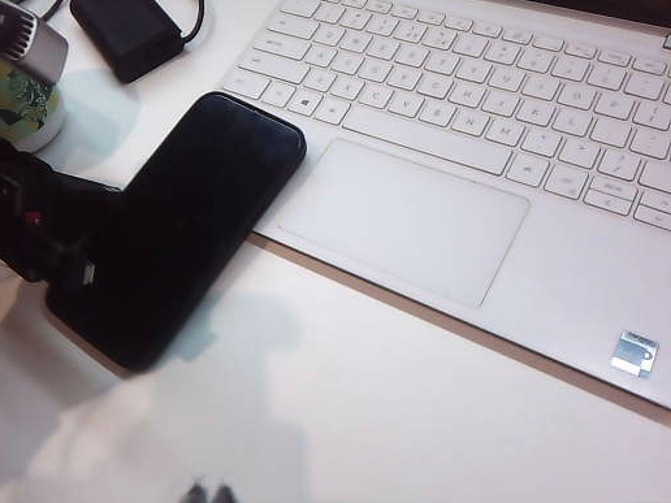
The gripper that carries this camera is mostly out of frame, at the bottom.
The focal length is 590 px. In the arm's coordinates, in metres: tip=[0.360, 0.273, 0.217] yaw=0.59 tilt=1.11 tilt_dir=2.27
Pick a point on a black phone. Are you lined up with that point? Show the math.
Black phone: pixel (191, 209)
Spot straight below the gripper: below the picture
Error right in the picture ≈ -0.072 m
Error up in the picture ≈ 0.182 m
Picture right, in the arm's axes = (cos(yaw), sin(yaw)) = (cos(0.59), sin(0.59)) = (0.831, 0.556)
Picture up, in the arm's axes = (-sin(yaw), cos(yaw)) = (-0.556, 0.831)
Move = error right × picture right + error up × picture up = -0.072 × (0.831, 0.556) + 0.182 × (-0.556, 0.831) = (-0.161, 0.111) m
Target = tip + move = (0.360, 0.273) + (-0.161, 0.111) = (0.199, 0.384) m
Length of the move = √((-0.161)² + 0.111²) = 0.196 m
Lined up (within 0.02 m)? 0.196 ≥ 0.02, so no
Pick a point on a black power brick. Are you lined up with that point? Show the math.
Black power brick: pixel (128, 24)
Spot straight below the gripper: below the picture
Error right in the picture ≈ -0.127 m
Error up in the picture ≈ 0.342 m
Picture right, in the arm's axes = (cos(yaw), sin(yaw)) = (cos(0.59), sin(0.59)) = (0.831, 0.556)
Picture up, in the arm's axes = (-sin(yaw), cos(yaw)) = (-0.556, 0.831)
Move = error right × picture right + error up × picture up = -0.127 × (0.831, 0.556) + 0.342 × (-0.556, 0.831) = (-0.296, 0.214) m
Target = tip + move = (0.360, 0.273) + (-0.296, 0.214) = (0.064, 0.487) m
Length of the move = √((-0.296)² + 0.214²) = 0.365 m
Lined up (within 0.02 m)? 0.365 ≥ 0.02, so no
